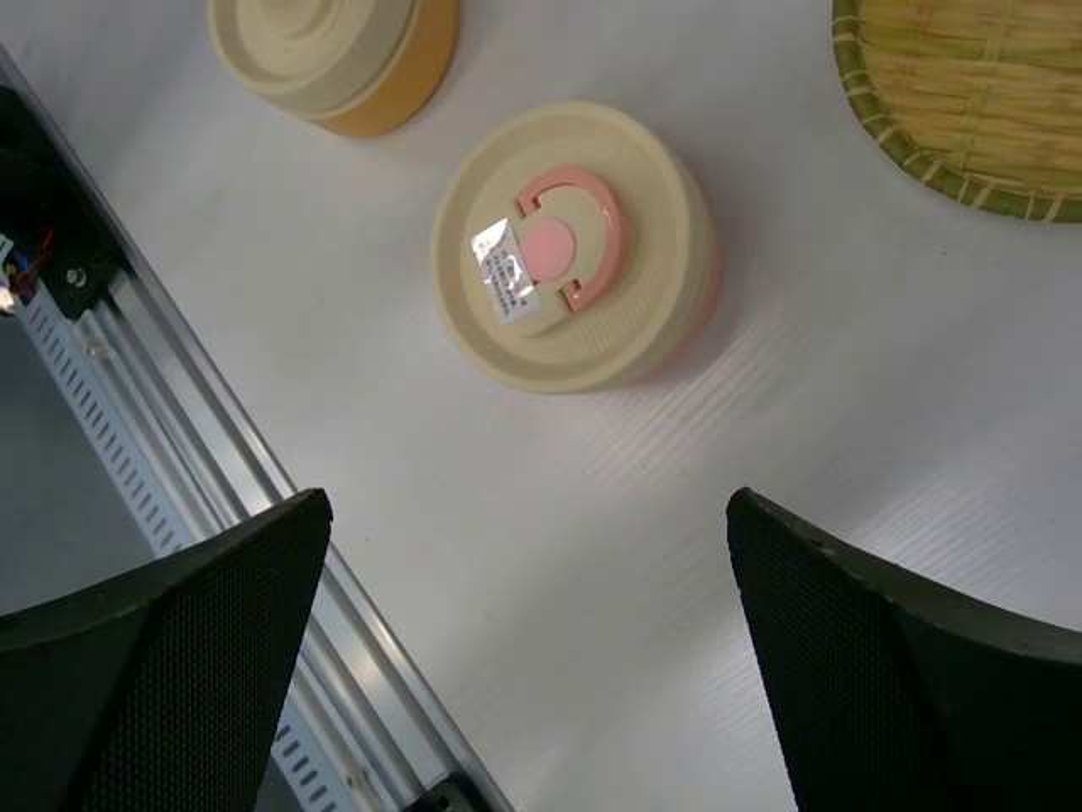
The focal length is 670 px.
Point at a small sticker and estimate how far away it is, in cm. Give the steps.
Location: (502, 269)
Endpoints: (488, 228), (521, 316)
Apparent size = √((521 − 488)² + (316 − 228)²) = 94 px
Physical size ≈ 4.0 cm
Distance = focal length × physical size ÷ apparent size = 670 × 4.0 ÷ 94 = 28.5 cm
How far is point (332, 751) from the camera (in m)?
0.400
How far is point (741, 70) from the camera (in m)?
0.295
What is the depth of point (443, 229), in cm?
28.5
